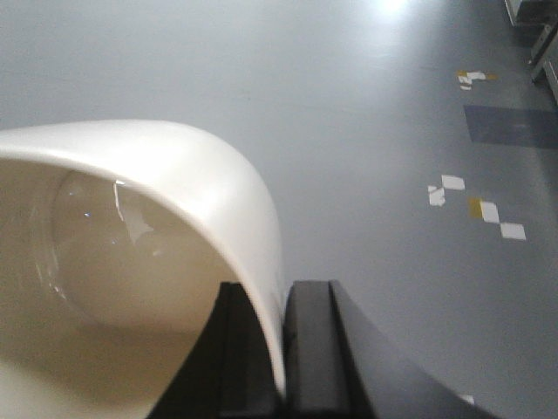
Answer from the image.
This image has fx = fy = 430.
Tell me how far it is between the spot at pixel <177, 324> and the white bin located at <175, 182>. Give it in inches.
I'd say 3.7in.

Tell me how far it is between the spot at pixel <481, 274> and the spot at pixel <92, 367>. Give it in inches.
I'd say 48.9in.

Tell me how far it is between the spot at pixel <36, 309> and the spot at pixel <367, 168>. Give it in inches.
I'd say 51.7in.

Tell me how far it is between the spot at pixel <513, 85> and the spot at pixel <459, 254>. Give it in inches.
I'd say 31.9in.

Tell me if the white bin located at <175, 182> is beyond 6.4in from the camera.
no

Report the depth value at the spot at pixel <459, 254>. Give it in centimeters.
I'd say 124.8cm.

